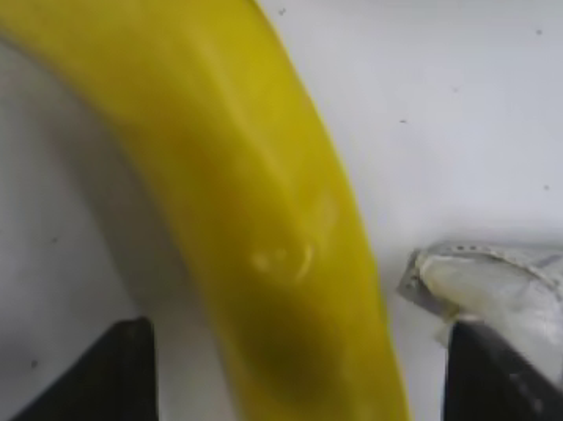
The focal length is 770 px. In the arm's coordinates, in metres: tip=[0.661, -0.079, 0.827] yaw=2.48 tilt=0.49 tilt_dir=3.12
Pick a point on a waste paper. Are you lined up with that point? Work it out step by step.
Waste paper: at (552, 294)
Going straight down, the gripper lands at: (258, 361)
Gap right in the picture ~ 0.058 m
Gap up in the picture ~ 0.008 m
Picture right, in the arm's axes = (cos(yaw), sin(yaw)) = (cos(2.48), sin(2.48)) = (-0.789, 0.614)
Picture up, in the arm's axes = (-sin(yaw), cos(yaw)) = (-0.614, -0.789)
Move = gap right * picture right + gap up * picture up = 0.058 * (-0.789, 0.614) + 0.008 * (-0.614, -0.789) = (-0.051, 0.029) m
New position = tip + move = (0.661, -0.079) + (-0.051, 0.029) = (0.610, -0.050) m
Distance to move = sqrt((-0.051)**2 + 0.029**2) = 0.059 m
Lined up (within 0.02 m)? 0.059 >= 0.02, so no
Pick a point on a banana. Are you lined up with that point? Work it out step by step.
Banana: at (252, 230)
Going straight down, the gripper lands at: (258, 361)
Gap right in the picture ~ -0.002 m
Gap up in the picture ~ 0.024 m
Picture right, in the arm's axes = (cos(yaw), sin(yaw)) = (cos(2.48), sin(2.48)) = (-0.789, 0.614)
Picture up, in the arm's axes = (-sin(yaw), cos(yaw)) = (-0.614, -0.789)
Move = gap right * picture right + gap up * picture up = -0.002 * (-0.789, 0.614) + 0.024 * (-0.614, -0.789) = (-0.013, -0.020) m
New position = tip + move = (0.661, -0.079) + (-0.013, -0.020) = (0.648, -0.099) m
Distance to move = sqrt((-0.013)**2 + (-0.020)**2) = 0.024 m
Lined up (within 0.02 m)? 0.024 >= 0.02, so no
